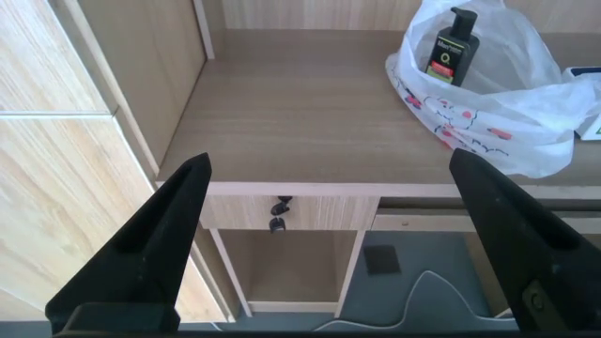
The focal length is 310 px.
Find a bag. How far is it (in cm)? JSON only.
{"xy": [498, 95], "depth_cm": 39.2}
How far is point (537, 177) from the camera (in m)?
0.44
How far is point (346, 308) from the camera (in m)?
1.02
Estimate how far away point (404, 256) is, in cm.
113.0
